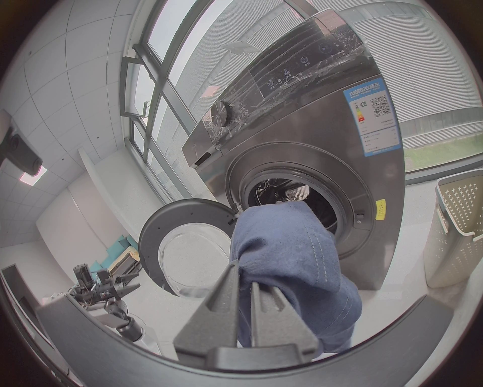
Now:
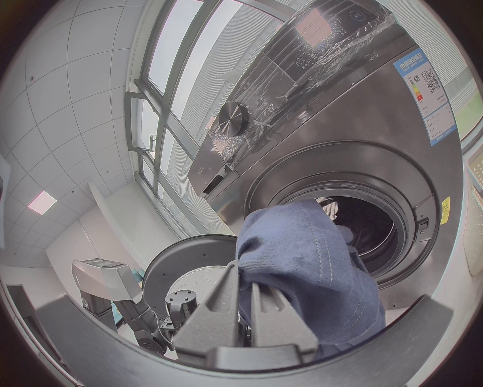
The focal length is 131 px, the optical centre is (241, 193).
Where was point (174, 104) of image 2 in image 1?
[172, 72]
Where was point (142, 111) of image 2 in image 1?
[138, 76]
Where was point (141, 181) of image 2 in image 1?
[130, 147]
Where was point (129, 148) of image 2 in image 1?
[122, 113]
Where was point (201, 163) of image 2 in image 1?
[194, 141]
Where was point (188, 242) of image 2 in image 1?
[177, 203]
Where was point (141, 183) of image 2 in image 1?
[131, 149]
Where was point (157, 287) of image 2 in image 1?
[152, 239]
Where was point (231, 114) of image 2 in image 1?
[220, 110]
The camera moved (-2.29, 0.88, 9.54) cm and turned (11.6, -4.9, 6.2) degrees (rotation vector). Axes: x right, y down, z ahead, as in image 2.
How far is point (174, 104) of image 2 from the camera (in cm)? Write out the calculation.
Match in image 1: (172, 72)
Lens distortion: too large to triangulate
Depth by eye ≈ 132.0 cm
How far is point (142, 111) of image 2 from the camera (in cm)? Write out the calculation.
Match in image 1: (138, 76)
Lens distortion: too large to triangulate
Depth by eye ≈ 171.0 cm
